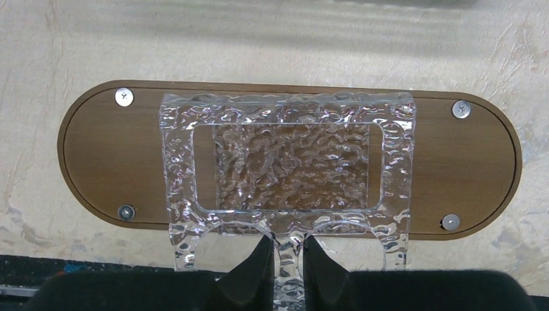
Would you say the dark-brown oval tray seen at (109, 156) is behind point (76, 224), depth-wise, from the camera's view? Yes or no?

No.

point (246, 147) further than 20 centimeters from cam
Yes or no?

No.

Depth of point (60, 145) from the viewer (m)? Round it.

Around 0.22 meters.

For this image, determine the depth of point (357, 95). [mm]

Around 123 millimeters.

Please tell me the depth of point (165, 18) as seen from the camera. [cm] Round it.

Around 23 centimeters.

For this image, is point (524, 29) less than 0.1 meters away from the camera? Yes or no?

No.

